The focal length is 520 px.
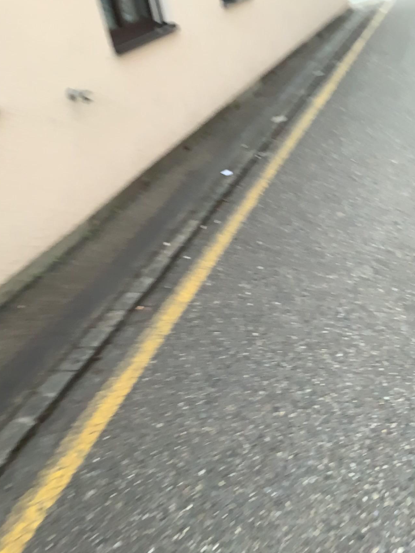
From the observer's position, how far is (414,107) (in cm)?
478

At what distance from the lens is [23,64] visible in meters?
2.93

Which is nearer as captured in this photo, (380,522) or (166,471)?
(380,522)

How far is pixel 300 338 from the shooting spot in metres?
2.16

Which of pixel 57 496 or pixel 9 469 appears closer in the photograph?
pixel 57 496

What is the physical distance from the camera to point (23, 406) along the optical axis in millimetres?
2117

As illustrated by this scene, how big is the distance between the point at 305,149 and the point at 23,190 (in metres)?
2.45

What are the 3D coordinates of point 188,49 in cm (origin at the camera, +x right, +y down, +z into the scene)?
(-18, -215, 489)

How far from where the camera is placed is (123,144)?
390 cm

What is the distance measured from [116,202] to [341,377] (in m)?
2.55

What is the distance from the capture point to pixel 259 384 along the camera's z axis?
1969mm

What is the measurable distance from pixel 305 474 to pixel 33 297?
1.87 metres

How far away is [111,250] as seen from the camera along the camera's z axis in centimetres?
329

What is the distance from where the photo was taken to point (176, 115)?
4.73 metres

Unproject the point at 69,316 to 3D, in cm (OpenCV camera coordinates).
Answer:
(-70, 20, 266)

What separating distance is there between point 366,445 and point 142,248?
2010mm

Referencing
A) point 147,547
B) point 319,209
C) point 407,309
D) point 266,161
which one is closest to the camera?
point 147,547

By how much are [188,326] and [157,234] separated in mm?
1140

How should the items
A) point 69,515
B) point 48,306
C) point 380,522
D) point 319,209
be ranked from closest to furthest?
point 380,522 < point 69,515 < point 48,306 < point 319,209

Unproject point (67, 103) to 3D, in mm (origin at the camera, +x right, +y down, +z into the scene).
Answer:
(-887, -1099, 3269)

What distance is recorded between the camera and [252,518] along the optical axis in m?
1.48

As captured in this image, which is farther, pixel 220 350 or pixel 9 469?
pixel 220 350

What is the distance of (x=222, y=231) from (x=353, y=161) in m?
1.27
